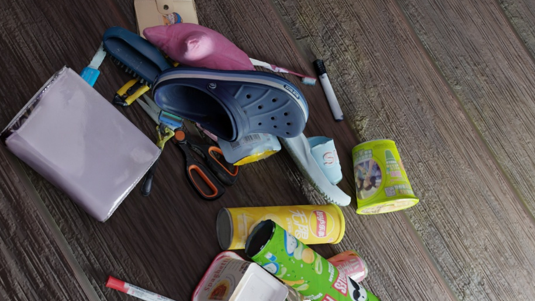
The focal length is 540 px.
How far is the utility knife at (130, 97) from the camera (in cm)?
92.6
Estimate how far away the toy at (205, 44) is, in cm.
86.7
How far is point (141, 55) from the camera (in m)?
0.86
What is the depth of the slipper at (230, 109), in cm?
83.5
